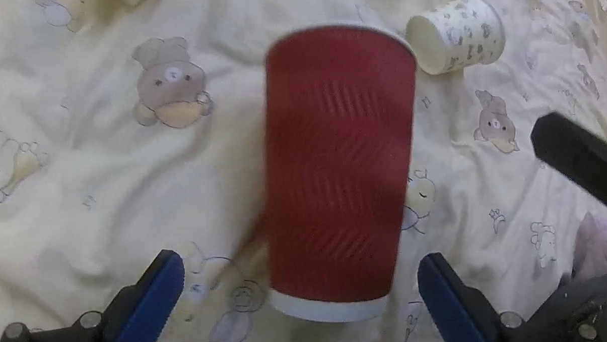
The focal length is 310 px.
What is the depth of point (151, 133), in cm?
17.7
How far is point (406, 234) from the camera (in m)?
0.193
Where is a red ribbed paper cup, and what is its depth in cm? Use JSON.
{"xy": [341, 86], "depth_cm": 12.7}
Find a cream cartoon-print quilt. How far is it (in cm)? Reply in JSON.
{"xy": [100, 134], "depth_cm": 16.9}
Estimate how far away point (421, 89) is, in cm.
23.7
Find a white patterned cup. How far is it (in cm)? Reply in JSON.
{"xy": [461, 34], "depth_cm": 20.4}
